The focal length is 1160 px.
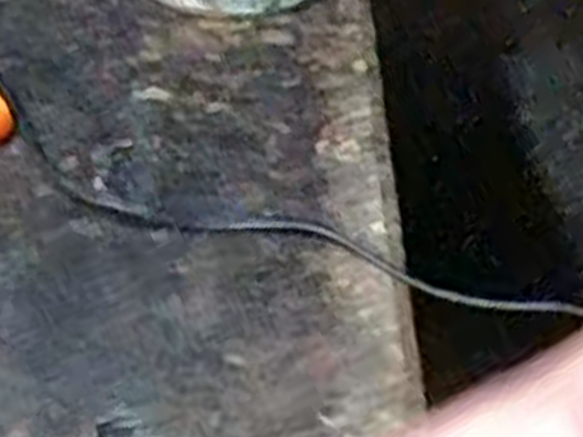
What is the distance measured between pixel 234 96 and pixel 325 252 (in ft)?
0.340

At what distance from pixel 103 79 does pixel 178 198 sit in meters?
0.091

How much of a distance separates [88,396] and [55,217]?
9.3 cm

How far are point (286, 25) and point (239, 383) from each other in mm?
224

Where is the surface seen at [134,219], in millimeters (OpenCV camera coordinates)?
(-62, 0, 466)

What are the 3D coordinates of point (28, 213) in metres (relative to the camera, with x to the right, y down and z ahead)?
(-0.105, -0.002, 0.470)

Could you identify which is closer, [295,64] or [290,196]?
[290,196]

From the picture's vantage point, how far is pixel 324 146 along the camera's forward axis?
19.85 inches

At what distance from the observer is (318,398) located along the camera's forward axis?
407 millimetres

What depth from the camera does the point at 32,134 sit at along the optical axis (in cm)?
50.5

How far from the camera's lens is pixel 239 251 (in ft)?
1.496

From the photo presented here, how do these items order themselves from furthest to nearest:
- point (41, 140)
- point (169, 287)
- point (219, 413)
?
1. point (41, 140)
2. point (169, 287)
3. point (219, 413)

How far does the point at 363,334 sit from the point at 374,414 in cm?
3.6

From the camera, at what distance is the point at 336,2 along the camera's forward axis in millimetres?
594

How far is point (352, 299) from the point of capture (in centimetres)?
44.1

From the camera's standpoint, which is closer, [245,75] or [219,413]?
[219,413]

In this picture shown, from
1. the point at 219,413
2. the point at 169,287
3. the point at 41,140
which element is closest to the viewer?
the point at 219,413

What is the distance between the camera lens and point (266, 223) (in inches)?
18.45

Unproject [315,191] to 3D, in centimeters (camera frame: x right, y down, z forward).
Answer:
(1.0, -1.1, 48.5)

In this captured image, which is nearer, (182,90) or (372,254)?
(372,254)

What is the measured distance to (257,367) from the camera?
415 mm

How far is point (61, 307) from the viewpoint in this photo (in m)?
0.435

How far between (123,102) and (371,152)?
114 mm
